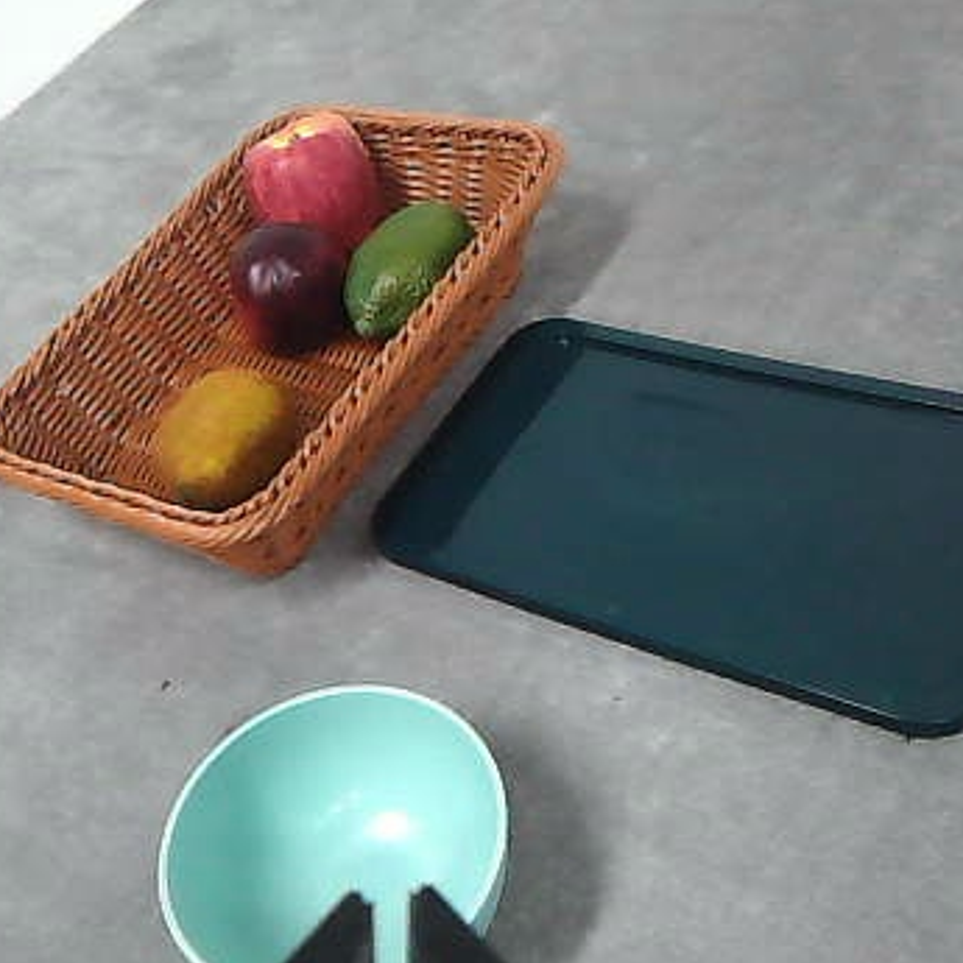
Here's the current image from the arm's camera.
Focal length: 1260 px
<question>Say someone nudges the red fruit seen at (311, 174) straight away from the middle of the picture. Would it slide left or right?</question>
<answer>left</answer>
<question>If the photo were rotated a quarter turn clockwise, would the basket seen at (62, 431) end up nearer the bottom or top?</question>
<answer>top</answer>
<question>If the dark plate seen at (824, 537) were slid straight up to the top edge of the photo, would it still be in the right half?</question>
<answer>yes</answer>
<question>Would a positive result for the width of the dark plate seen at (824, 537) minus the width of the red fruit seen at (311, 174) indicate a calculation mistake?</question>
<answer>no</answer>
